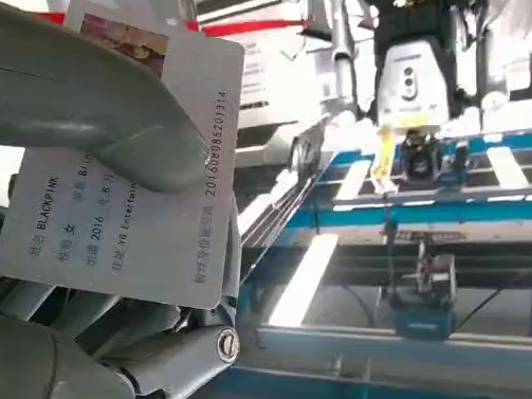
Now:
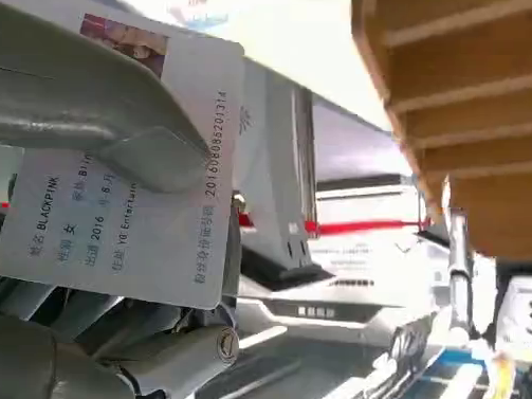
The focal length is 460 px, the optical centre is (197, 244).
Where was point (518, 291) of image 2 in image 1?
[394, 61]
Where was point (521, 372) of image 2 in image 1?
[400, 139]
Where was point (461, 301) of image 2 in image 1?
[346, 84]
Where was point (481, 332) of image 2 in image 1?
[365, 111]
